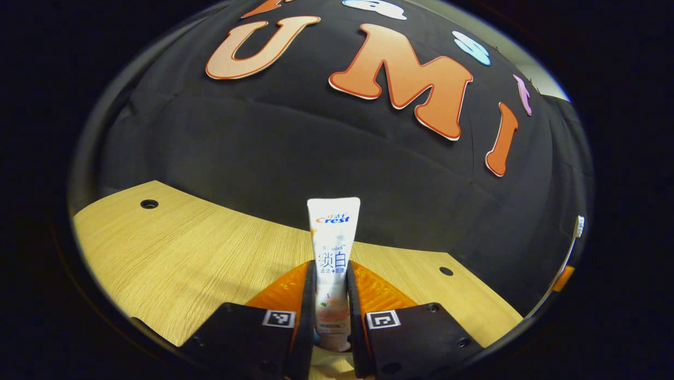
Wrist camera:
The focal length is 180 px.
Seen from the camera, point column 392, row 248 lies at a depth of 49.0 cm.
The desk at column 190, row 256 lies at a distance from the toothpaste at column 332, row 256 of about 27.5 cm.
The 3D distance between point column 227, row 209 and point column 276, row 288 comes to 40.8 cm.
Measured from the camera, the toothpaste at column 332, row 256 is 12.3 cm away.
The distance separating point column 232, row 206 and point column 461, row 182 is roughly 67.6 cm.
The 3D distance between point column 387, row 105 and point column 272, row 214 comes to 43.3 cm.
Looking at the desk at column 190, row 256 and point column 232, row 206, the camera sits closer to the desk at column 190, row 256.
